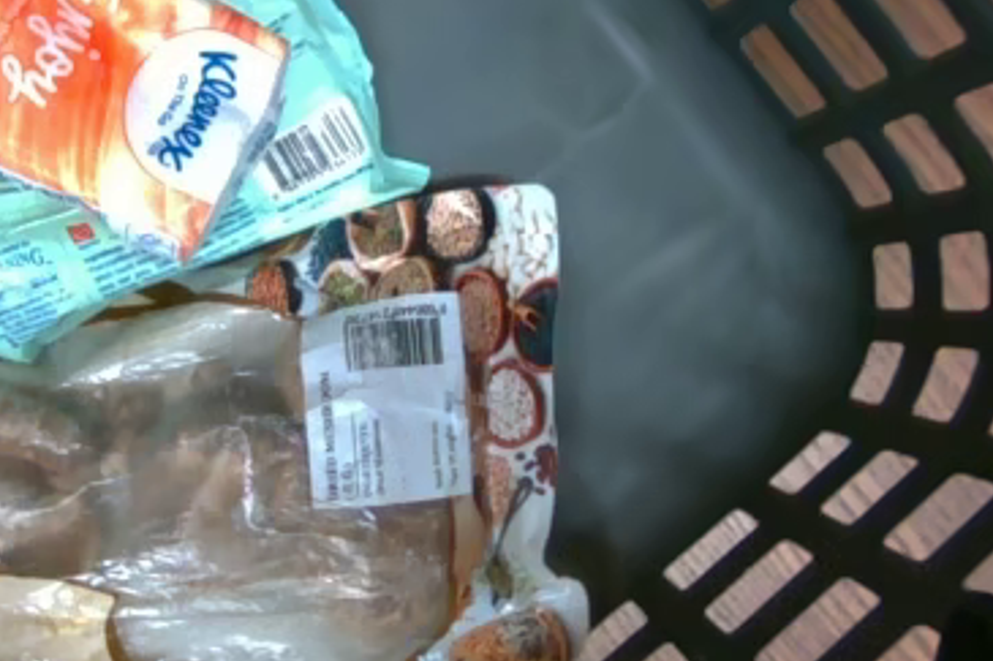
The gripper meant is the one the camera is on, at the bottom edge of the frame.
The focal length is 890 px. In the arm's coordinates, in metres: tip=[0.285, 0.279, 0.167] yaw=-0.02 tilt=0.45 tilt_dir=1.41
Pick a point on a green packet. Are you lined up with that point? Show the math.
Green packet: pixel (20, 254)
Going straight down, the gripper lands at: (370, 467)
Error right in the picture ≈ -0.083 m
Error up in the picture ≈ 0.050 m
Picture right, in the arm's axes = (cos(yaw), sin(yaw)) = (cos(-0.02), sin(-0.02)) = (1.000, -0.020)
Picture up, in the arm's axes = (-sin(yaw), cos(yaw)) = (0.020, 1.000)
Move = error right * picture right + error up * picture up = -0.083 * (1.000, -0.020) + 0.050 * (0.020, 1.000) = (-0.082, 0.052) m
Goal = tip + move = (0.285, 0.279) + (-0.082, 0.052) = (0.203, 0.331) m
Distance to move = sqrt((-0.082)^2 + 0.052^2) = 0.097 m
Lined up (within 0.02 m)? 0.097 >= 0.02, so no
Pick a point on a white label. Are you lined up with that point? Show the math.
White label: pixel (384, 357)
Going straight down, the gripper lands at: (370, 467)
Error right in the picture ≈ 0.003 m
Error up in the picture ≈ 0.026 m
Picture right, in the arm's axes = (cos(yaw), sin(yaw)) = (cos(-0.02), sin(-0.02)) = (1.000, -0.020)
Picture up, in the arm's axes = (-sin(yaw), cos(yaw)) = (0.020, 1.000)
Move = error right * picture right + error up * picture up = 0.003 * (1.000, -0.020) + 0.026 * (0.020, 1.000) = (0.004, 0.026) m
Goal = tip + move = (0.285, 0.279) + (0.004, 0.026) = (0.289, 0.305) m
Distance to move = sqrt(0.004^2 + 0.026^2) = 0.026 m
Lined up (within 0.02 m)? 0.026 >= 0.02, so no
